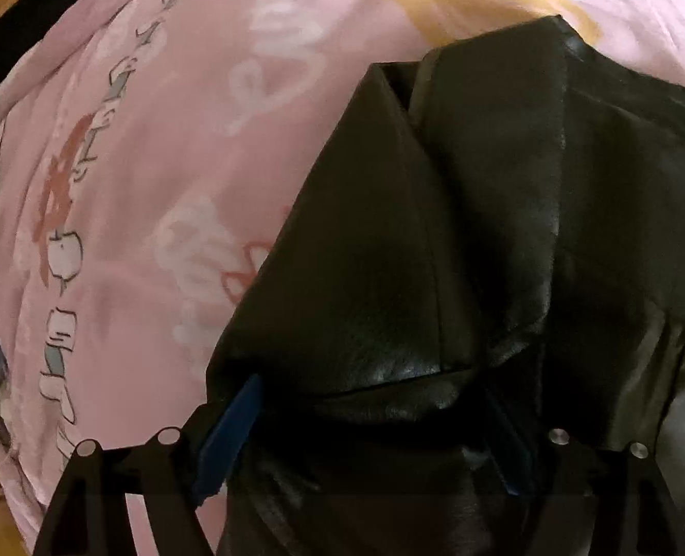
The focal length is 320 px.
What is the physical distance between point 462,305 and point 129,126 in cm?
23.4

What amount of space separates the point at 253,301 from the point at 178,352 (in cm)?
6.4

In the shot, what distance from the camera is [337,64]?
129 mm

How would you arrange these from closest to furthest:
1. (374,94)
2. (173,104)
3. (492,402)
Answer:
(492,402)
(374,94)
(173,104)

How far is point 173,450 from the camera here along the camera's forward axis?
65 millimetres

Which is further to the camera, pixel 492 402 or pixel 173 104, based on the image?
pixel 173 104

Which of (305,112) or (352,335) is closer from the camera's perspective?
(352,335)

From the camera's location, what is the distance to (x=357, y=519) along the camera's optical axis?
0.093 metres

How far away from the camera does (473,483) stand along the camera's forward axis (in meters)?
0.085

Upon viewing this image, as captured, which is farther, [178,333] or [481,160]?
[178,333]

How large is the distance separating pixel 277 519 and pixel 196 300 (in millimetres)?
103

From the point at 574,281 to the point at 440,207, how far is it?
0.053 m

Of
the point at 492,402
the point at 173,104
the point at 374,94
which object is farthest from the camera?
the point at 173,104

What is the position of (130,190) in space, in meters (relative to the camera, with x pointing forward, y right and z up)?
(0.160, -0.131, 0.056)

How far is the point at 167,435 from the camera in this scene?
7.0 cm

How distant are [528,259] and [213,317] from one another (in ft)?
0.419

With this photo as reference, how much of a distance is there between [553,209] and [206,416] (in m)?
0.126

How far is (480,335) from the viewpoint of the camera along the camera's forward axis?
3.59 inches

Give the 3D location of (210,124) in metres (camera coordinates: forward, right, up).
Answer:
(0.145, -0.070, 0.081)

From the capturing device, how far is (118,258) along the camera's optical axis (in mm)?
158

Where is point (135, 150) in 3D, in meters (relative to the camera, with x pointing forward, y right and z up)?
(0.163, -0.135, 0.084)

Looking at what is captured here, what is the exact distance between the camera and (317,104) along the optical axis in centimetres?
13.0

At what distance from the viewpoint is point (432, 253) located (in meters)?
0.092
